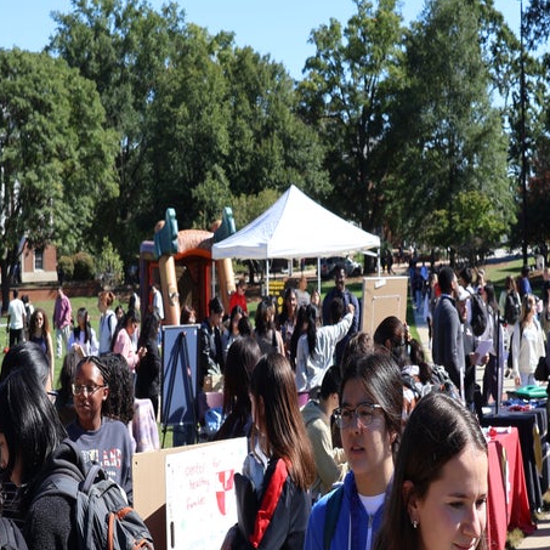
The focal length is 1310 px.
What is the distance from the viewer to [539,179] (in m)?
60.6

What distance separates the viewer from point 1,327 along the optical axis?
30.9 meters

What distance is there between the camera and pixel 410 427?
3094 mm

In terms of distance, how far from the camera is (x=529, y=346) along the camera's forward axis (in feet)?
56.8

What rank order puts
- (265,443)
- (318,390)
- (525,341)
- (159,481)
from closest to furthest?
1. (265,443)
2. (159,481)
3. (318,390)
4. (525,341)

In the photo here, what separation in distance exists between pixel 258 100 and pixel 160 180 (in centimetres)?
669

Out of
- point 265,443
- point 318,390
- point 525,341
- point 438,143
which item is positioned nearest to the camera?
point 265,443

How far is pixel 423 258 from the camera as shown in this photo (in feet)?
223

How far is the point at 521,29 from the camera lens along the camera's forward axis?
154 feet

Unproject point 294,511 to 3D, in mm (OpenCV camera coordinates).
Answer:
(75, 890, 4994)

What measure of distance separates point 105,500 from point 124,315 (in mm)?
19042

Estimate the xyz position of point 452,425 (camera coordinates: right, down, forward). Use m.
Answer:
(0.41, 0.35, 3.04)

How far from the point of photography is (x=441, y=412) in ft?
10.1

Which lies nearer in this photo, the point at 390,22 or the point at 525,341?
the point at 525,341

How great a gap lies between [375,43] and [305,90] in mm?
4862

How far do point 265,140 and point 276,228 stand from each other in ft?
143

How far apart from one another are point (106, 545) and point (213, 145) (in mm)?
63002

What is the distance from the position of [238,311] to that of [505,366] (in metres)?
6.72

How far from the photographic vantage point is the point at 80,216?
2540 inches

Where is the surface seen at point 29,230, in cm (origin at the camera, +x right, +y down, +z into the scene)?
(-1171, -217, 6272)

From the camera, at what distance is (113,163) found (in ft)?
230

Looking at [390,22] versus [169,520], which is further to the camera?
[390,22]
